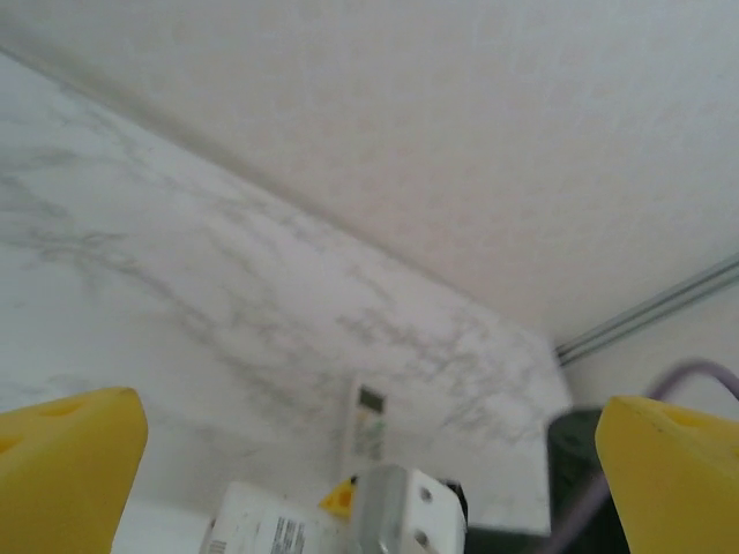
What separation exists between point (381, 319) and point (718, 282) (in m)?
0.612

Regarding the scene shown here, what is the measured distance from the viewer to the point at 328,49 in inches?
19.71

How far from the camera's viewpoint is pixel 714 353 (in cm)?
76.0

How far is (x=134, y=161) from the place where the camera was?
50.8 cm

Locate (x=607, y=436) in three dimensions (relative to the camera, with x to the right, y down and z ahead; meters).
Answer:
(0.049, 0.033, 0.091)

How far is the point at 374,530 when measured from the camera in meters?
0.208

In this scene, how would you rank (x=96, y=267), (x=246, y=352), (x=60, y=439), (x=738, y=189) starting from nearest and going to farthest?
(x=60, y=439) → (x=96, y=267) → (x=246, y=352) → (x=738, y=189)

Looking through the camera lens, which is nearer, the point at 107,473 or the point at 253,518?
the point at 107,473

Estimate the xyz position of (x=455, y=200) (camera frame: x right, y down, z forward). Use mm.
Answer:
(128, -110, 664)

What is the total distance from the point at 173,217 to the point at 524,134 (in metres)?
0.442

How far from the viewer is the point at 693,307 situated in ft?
2.670

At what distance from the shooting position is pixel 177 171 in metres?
0.541

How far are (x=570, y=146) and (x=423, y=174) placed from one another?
0.197 m

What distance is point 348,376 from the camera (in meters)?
0.535

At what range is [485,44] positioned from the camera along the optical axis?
49.7 cm

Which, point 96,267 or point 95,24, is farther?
point 95,24

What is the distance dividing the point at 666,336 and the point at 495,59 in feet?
2.074

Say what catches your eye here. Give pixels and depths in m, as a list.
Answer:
- pale block (404, 508): 0.210 m
